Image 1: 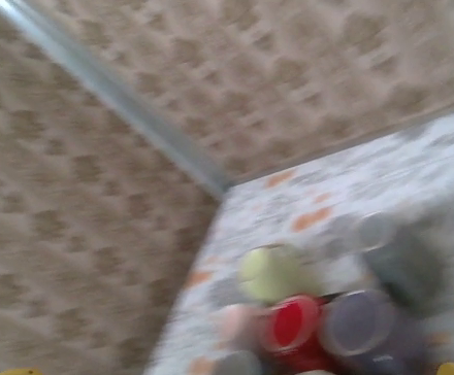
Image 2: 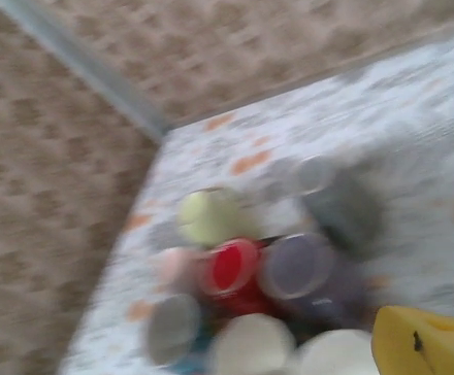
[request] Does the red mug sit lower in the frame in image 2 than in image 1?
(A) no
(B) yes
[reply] A
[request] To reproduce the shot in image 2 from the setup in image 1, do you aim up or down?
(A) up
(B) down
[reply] B
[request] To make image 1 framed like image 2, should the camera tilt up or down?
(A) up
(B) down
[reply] B
